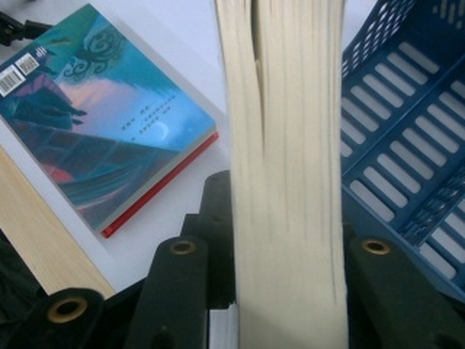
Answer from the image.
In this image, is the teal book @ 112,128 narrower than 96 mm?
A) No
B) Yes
A
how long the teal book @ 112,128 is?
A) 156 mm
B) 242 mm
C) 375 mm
B
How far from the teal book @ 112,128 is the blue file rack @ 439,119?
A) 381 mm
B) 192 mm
A
